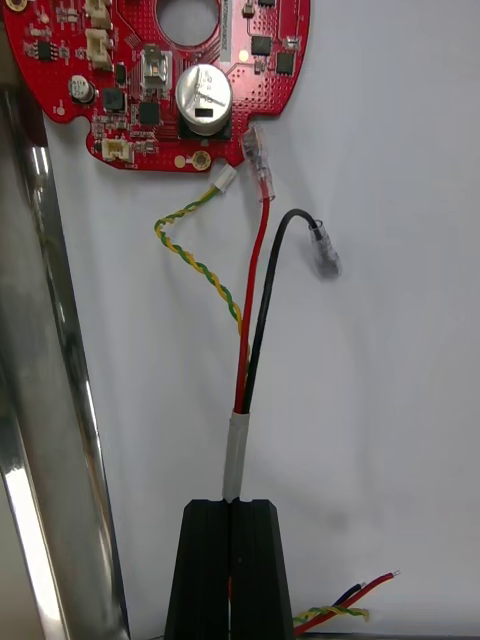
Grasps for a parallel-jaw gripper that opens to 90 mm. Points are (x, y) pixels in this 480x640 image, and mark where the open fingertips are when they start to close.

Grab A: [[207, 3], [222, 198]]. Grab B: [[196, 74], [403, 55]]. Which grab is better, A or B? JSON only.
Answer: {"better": "A", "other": "finger_hits_object"}

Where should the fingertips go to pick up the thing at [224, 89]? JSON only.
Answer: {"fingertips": [[142, 111], [265, 102]]}

